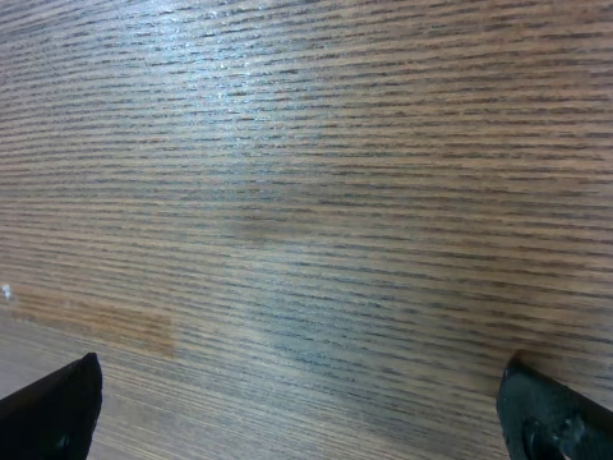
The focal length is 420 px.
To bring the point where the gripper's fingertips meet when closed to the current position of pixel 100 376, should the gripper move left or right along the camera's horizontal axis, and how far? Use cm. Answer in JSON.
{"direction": "left", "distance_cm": 4.5}

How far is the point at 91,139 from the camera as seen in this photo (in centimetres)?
12.2

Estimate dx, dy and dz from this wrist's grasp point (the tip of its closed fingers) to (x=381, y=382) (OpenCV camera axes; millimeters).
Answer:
(22, 7, 18)

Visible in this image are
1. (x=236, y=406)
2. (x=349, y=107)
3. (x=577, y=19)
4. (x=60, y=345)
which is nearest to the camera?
(x=577, y=19)

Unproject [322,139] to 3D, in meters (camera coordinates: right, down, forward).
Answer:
(0.004, -0.020, 0.094)

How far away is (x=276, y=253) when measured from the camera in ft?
0.36

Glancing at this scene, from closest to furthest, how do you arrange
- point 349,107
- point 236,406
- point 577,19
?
point 577,19, point 349,107, point 236,406

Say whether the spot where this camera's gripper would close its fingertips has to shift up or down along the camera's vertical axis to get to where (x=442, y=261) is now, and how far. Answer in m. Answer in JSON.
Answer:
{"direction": "up", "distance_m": 0.027}

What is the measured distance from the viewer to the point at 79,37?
11.0 cm

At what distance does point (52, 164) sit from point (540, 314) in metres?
0.14

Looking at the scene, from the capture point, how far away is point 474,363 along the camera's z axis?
0.10 m

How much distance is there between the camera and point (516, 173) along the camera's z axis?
81 mm

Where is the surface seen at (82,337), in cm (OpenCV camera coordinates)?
(-8.9, 4.3, 16.2)

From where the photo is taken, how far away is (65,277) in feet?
0.50

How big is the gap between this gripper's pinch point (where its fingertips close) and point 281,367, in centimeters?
3.2

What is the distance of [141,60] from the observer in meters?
0.11

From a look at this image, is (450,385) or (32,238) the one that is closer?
(450,385)

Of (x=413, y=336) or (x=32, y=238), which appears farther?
(x=32, y=238)

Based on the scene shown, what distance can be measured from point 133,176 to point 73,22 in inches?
1.71

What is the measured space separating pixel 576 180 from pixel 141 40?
10.3cm

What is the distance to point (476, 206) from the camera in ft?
0.28

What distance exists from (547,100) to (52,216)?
5.87 inches

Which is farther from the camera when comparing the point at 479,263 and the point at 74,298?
the point at 74,298

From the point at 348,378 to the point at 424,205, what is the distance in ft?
0.18

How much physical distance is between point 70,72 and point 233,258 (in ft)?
0.23

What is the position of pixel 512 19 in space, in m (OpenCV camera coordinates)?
(0.036, -0.037, 0.073)

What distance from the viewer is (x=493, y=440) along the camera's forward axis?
10.5cm
